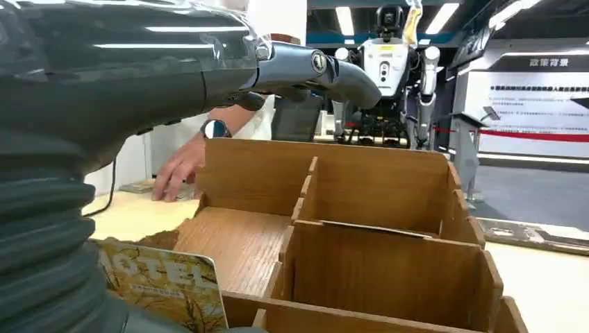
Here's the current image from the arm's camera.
I'd like the distance from the camera to the spot at pixel (x=392, y=164). Measure in cm. Answer in JSON. Answer: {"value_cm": 23.3}
Tell me whether the spot at pixel (x=253, y=201) is closer to the camera than the spot at pixel (x=475, y=253). Answer in JSON. Answer: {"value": false}
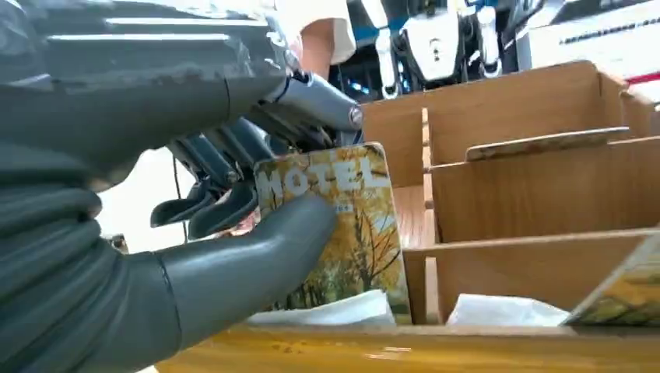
I'd like the distance from the camera to the spot at pixel (x=447, y=134). Measure in cm. Answer in JSON. Answer: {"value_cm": 23.3}
